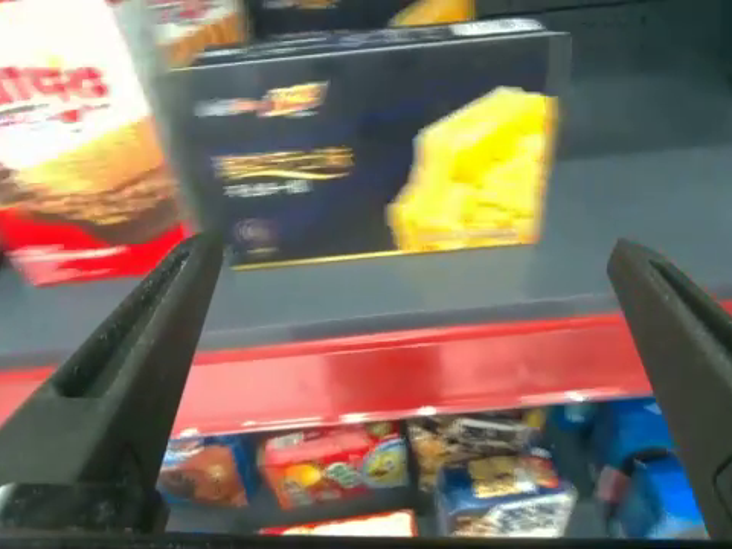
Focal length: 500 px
> How far does the camera sit from the spot at pixel column 685, row 261?
Options: 0.138 metres | 0.228 metres
0.228 metres
> how far the spot at pixel column 685, row 261 from the spot at pixel column 374, row 247
Options: 0.148 metres | 0.087 metres
0.148 metres
> Depth reading at the spot at pixel column 510, row 296?
Options: 0.437 metres | 0.157 metres | 0.310 metres | 0.221 metres
0.221 metres
> Need depth of the spot at pixel column 487, row 90 from the camera.
Options: 0.101 metres | 0.205 metres
0.205 metres
> i need the depth for the spot at pixel column 101, row 165
Options: 0.214 metres | 0.728 metres | 0.395 metres | 0.116 metres
0.214 metres
